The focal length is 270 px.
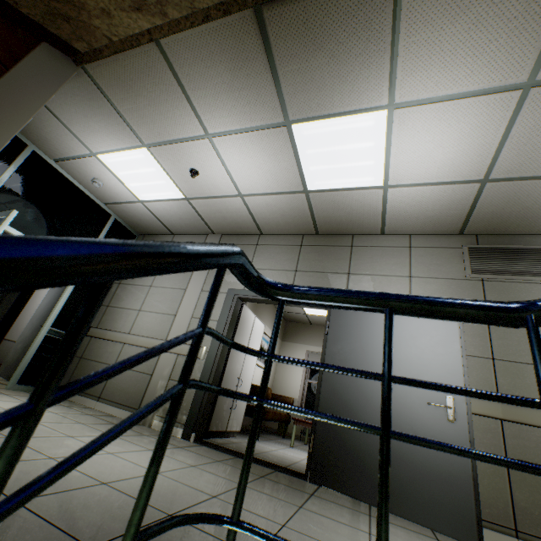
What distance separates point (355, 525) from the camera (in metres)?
1.98

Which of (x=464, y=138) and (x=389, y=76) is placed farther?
(x=464, y=138)

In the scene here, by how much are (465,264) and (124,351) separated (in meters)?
5.31

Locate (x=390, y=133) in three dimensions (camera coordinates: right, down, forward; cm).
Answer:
(122, -139, 275)

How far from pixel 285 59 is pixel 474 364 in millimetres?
3657

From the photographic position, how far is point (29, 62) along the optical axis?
2381 millimetres

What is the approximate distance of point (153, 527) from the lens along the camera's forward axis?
0.50 m

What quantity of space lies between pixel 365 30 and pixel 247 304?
17.4 ft

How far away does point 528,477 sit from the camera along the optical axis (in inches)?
97.5

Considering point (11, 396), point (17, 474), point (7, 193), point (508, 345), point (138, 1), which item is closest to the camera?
point (17, 474)

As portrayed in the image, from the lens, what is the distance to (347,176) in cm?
332

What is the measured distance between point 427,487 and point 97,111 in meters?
5.24

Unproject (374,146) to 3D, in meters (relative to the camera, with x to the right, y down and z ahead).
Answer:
(1.12, -1.33, 2.89)

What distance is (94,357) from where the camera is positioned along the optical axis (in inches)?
184

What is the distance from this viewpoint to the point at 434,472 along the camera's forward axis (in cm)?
237

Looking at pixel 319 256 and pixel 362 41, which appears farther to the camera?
pixel 319 256

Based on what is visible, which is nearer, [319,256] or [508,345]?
[508,345]

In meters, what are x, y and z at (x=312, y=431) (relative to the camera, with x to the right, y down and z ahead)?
(0.49, 1.88, 3.17)

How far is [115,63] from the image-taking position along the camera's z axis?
2.73 m

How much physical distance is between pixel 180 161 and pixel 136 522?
12.9 ft

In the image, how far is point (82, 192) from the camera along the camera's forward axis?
15.8 feet

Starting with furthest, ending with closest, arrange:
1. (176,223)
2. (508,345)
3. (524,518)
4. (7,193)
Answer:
(176,223), (7,193), (508,345), (524,518)

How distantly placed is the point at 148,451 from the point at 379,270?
137 inches
